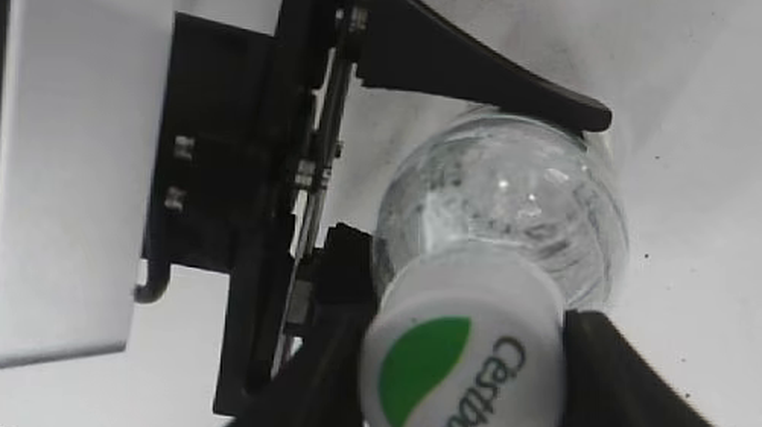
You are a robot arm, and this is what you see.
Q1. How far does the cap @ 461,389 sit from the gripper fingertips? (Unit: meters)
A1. Distance is 0.017 meters.

